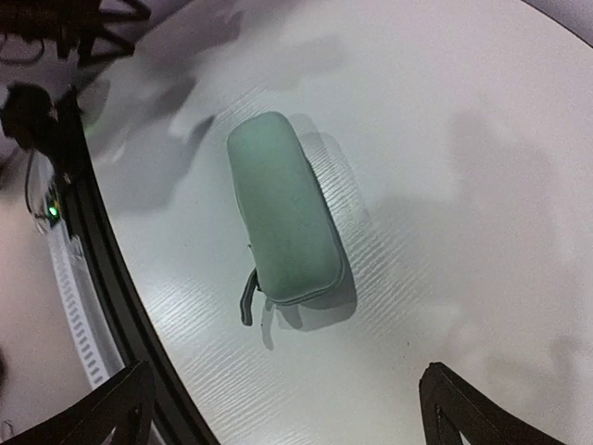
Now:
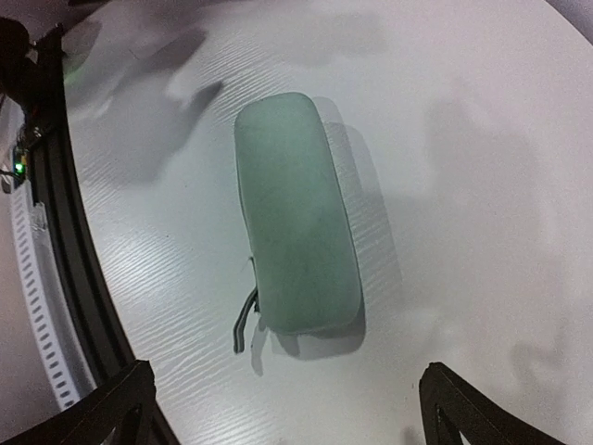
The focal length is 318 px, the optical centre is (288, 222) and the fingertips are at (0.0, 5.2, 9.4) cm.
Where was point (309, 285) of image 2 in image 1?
[293, 253]
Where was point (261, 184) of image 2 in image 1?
[248, 185]
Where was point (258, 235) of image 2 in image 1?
[250, 224]
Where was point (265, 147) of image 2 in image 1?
[249, 157]
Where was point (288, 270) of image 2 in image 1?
[276, 245]
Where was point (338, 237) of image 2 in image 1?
[314, 216]
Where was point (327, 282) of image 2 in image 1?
[306, 249]
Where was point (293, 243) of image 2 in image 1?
[277, 225]
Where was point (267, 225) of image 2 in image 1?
[256, 214]
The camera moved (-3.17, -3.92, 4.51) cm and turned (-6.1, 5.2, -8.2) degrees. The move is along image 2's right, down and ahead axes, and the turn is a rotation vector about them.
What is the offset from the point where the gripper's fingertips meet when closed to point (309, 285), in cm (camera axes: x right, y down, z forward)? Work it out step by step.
Match in image 1: (293, 253)
Lens distortion: small
With the camera's turn undone = (293, 253) rotated by (6.1, -5.2, 8.2) degrees = (262, 218)
Shift in y = 218 - 285 = -67 px
Pixels from centre = 218 - 222 = -4 px
Depth = (focal length · move down - pixels from centre · move ahead) / shift = (318 · (-3.92) - (-4) · 4.51) / (-67) = (-1246.56 - (-18.04)) / (-67) = -1228.52 / (-67) = 18.3 cm
Right of the camera = (x - centre x) · depth / focal length = (309 - 288) · 18.3 / 318 = 1.2 cm
Down from the camera = (y - centre y) · depth / focal length = (285 - 222) · 18.3 / 318 = 3.6 cm
From the fingertips = (right, down, depth) - fingertips = (1.2, 3.6, 18.3) - (0.0, 5.2, 9.4) = (1.2, -1.6, 8.9) cm
If I closed now, would that point be between the fingertips? no
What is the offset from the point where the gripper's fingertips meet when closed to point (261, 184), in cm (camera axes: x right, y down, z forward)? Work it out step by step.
Match in image 1: (248, 185)
Lens distortion: small
With the camera's turn undone = (248, 185) rotated by (6.1, -5.2, 8.2) degrees = (226, 142)
Shift in y = 142 - 184 = -42 px
Pixels from centre = 142 - 222 = -80 px
Depth = (focal length · move down - pixels from centre · move ahead) / shift = (318 · (-3.92) - (-80) · 4.51) / (-42) = (-1246.56 - (-360.8)) / (-42) = -885.76 / (-42) = 21.1 cm
Right of the camera = (x - centre x) · depth / focal length = (261 - 288) · 21.1 / 318 = -1.8 cm
Down from the camera = (y - centre y) · depth / focal length = (184 - 222) · 21.1 / 318 = -2.5 cm
From the fingertips = (right, down, depth) - fingertips = (-1.8, -2.5, 21.1) - (0.0, 5.2, 9.4) = (-1.8, -7.7, 11.7) cm
If I closed now, would that point be between the fingertips? no
